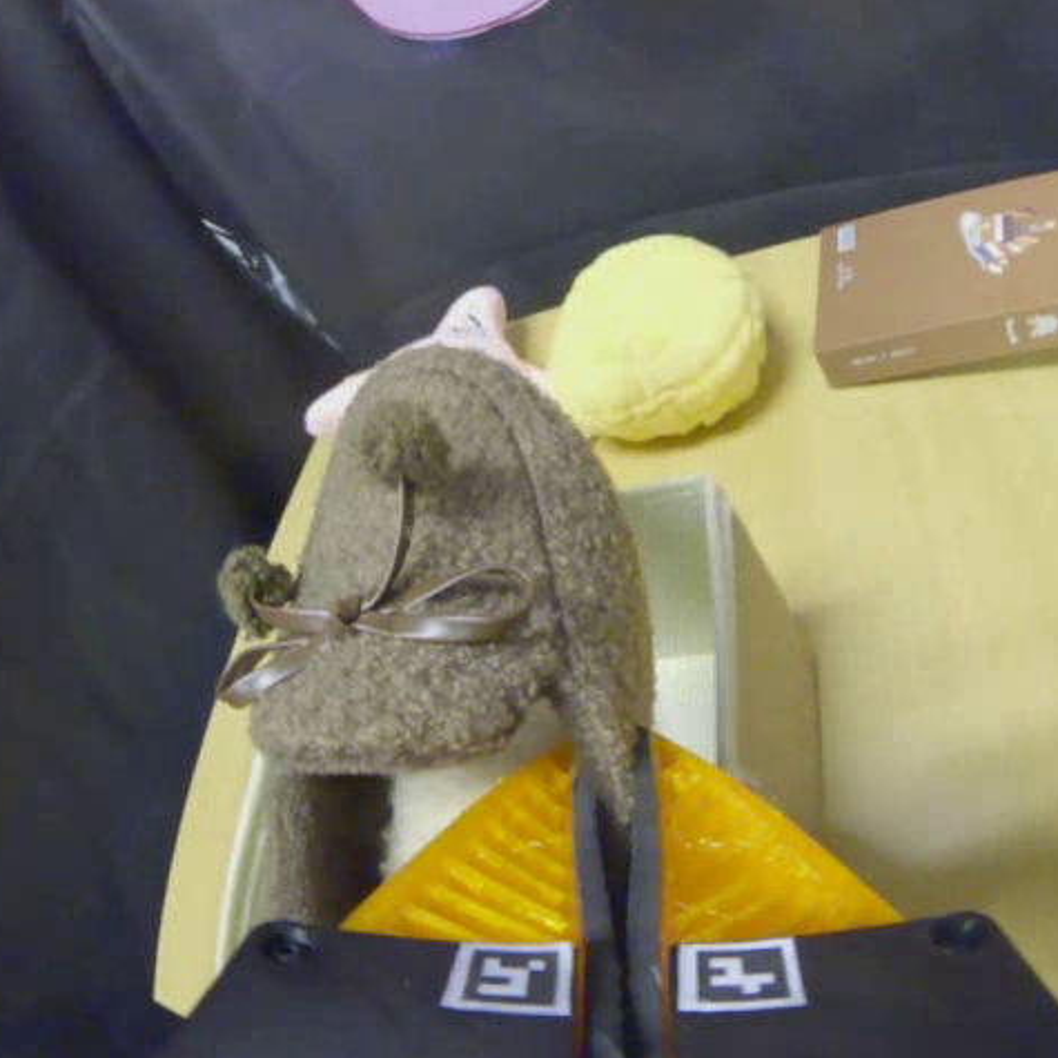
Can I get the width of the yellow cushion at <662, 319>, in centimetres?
13.8 centimetres

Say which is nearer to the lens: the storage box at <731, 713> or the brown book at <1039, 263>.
The storage box

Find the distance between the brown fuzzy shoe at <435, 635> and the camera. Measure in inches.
5.3 inches

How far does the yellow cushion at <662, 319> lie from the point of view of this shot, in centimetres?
45.7 centimetres

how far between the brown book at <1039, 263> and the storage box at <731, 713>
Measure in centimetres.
39.8 centimetres

